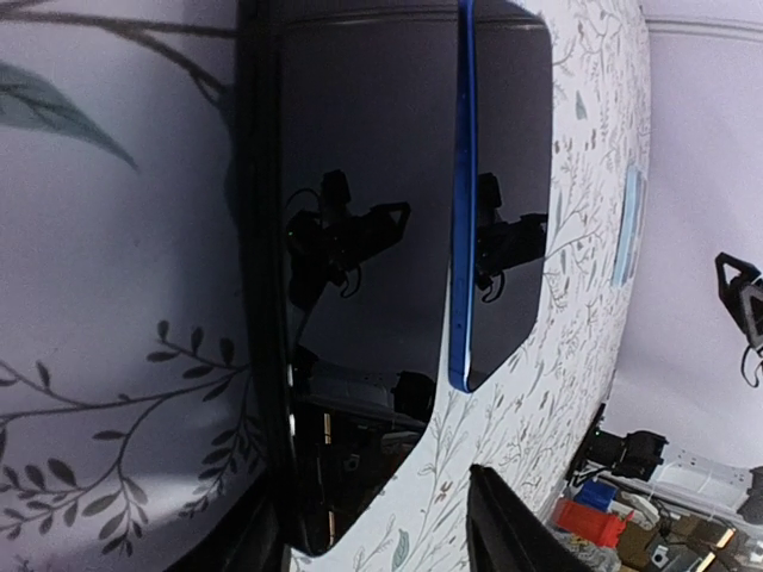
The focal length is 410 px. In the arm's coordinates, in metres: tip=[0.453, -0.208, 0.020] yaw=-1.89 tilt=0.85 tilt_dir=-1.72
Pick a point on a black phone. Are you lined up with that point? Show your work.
Black phone: pixel (358, 238)
Where the gripper would land if lowered straight down: (347, 465)
Gap right in the picture ≈ 0.006 m
Gap up in the picture ≈ 0.060 m
Picture right, in the arm's axes = (cos(yaw), sin(yaw)) = (cos(-1.89), sin(-1.89)) = (-0.314, -0.949)
Picture up, in the arm's axes = (-sin(yaw), cos(yaw)) = (0.949, -0.314)
Move = gap right × picture right + gap up × picture up = 0.006 × (-0.314, -0.949) + 0.060 × (0.949, -0.314) = (0.055, -0.025) m
New position = tip + move = (0.453, -0.208) + (0.055, -0.025) = (0.508, -0.233) m
Distance to move = √(0.055² + (-0.025)²) = 0.060 m
Lined up (within 0.02 m)? 0.060 ≥ 0.02, so no
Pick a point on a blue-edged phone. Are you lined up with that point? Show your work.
Blue-edged phone: pixel (507, 179)
Where the gripper would land if lowered straight down: (347, 465)
Gap right in the picture ≈ 0.078 m
Gap up in the picture ≈ 0.070 m
Picture right, in the arm's axes = (cos(yaw), sin(yaw)) = (cos(-1.89), sin(-1.89)) = (-0.314, -0.949)
Picture up, in the arm's axes = (-sin(yaw), cos(yaw)) = (0.949, -0.314)
Move = gap right × picture right + gap up × picture up = 0.078 × (-0.314, -0.949) + 0.070 × (0.949, -0.314) = (0.042, -0.096) m
New position = tip + move = (0.453, -0.208) + (0.042, -0.096) = (0.495, -0.304) m
Distance to move = √(0.042² + (-0.096)²) = 0.105 m
Lined up (within 0.02 m)? 0.105 ≥ 0.02, so no
